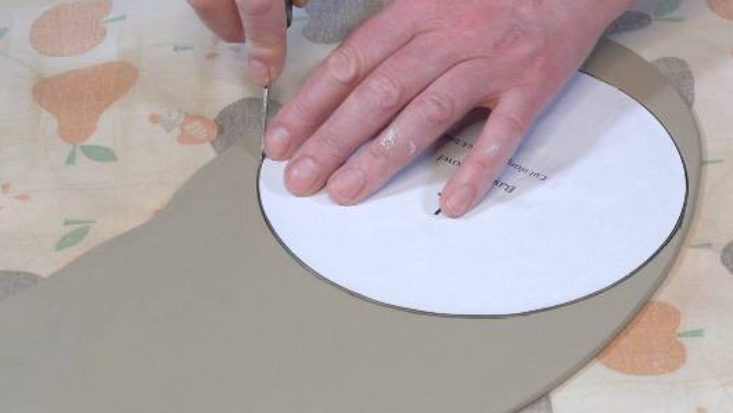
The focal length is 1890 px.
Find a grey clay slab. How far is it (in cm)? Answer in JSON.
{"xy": [254, 347], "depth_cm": 76.5}
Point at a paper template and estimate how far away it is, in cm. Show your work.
Pixel: (521, 222)
Opposite edges: (297, 255), (683, 176)
Size in pixels = √((683 − 297)² + (255 − 176)²) = 394 px
Actual size ≈ 17.2 cm
Distance = focal length × actual size / size in pixels = 1890 × 17.2 / 394 = 82.5 cm
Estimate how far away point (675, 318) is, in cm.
78.7
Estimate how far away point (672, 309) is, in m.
0.791
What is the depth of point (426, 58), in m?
0.856
